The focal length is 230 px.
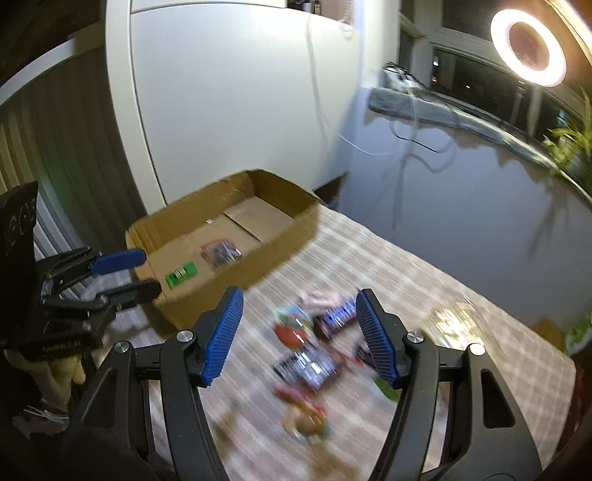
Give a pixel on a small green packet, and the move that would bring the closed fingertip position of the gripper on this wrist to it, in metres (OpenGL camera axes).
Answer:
(181,276), offset (-0.158, -0.021, -0.149)

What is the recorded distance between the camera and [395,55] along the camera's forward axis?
63.5cm

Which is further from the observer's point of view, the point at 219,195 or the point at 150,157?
the point at 219,195

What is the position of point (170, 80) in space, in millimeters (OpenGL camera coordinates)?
(-198, 239, -253)

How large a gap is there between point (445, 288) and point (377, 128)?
55.0 cm

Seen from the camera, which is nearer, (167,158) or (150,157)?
(150,157)

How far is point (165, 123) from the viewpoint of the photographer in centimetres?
29.1

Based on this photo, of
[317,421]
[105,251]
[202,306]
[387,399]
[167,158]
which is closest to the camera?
[317,421]

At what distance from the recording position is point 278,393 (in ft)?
0.604

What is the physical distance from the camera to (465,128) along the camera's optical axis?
43.0cm

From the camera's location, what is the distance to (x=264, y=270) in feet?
0.962

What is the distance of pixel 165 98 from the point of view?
0.877ft

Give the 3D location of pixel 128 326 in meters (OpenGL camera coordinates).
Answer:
(-0.221, -0.121, -0.221)

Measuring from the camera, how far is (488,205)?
1.568ft

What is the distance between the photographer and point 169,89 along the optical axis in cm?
26.2

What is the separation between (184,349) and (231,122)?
41.6cm

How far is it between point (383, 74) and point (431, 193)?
0.468 m

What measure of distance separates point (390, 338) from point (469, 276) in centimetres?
77.9
